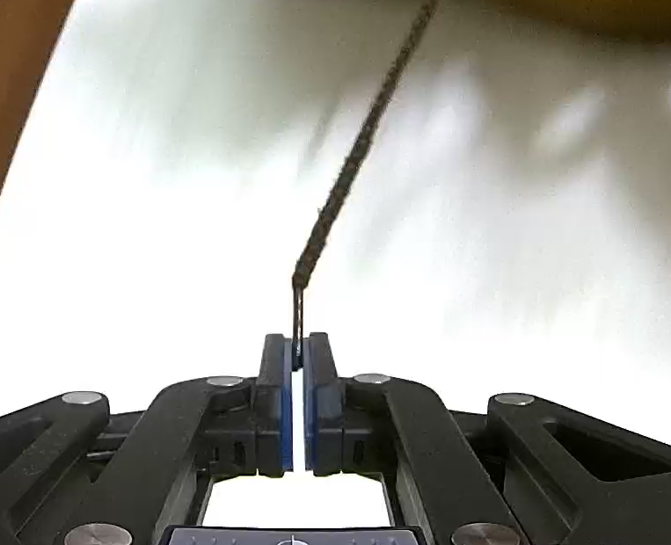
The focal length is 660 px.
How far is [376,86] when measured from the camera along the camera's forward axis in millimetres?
287

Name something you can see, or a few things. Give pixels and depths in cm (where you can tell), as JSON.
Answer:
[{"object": "white sheet", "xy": [200, 156], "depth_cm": 28.4}, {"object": "dark braided lace", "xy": [377, 102]}]

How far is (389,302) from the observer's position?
268mm

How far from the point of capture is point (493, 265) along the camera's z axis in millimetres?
269

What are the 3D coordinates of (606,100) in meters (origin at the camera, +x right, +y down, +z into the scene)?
(0.127, -0.076, 0.283)

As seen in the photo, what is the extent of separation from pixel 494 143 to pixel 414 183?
0.040m

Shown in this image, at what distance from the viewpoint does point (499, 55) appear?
0.945ft

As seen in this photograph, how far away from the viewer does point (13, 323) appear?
0.272m

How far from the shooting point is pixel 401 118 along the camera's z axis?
0.284 meters

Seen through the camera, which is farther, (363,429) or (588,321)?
(588,321)

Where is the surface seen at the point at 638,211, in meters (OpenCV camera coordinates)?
(0.135, -0.024, 0.272)

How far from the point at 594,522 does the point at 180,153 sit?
25.1 cm

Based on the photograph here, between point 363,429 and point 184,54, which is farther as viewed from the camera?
point 184,54

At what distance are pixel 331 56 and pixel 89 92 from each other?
0.385 feet

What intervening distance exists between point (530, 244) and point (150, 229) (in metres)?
0.162

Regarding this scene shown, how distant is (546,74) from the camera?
0.937 ft

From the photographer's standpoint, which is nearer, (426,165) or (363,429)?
(363,429)

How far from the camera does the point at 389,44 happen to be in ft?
0.956
